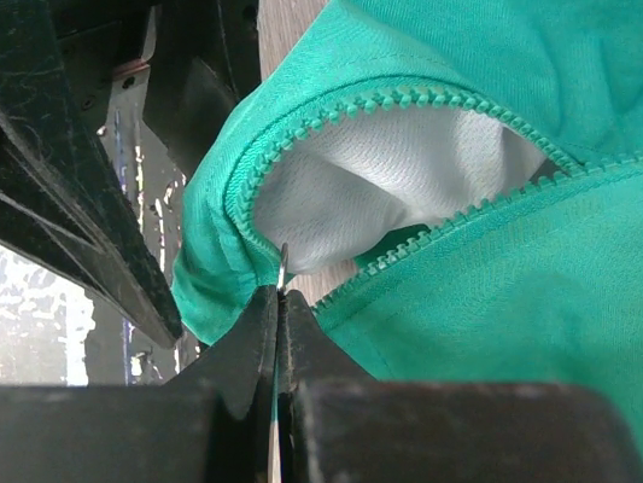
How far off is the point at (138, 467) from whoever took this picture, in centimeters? It's 3.1 cm away.
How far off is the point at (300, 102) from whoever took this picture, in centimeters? It's 10.3 cm away.
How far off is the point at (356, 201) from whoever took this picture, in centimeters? It's 14.3 cm away.
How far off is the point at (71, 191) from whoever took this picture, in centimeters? It's 12.2 cm away.
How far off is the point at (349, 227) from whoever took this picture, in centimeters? It's 14.7 cm away.
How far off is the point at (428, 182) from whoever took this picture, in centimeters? It's 13.6 cm away.
